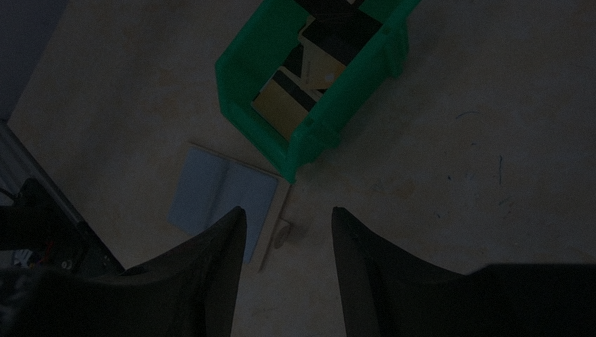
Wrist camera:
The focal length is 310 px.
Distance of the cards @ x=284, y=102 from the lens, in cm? about 31.9 cm
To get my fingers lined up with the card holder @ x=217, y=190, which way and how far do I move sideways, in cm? left: 8.8 cm
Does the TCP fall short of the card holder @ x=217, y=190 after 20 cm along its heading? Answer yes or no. no
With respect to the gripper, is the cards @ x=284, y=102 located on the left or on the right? left
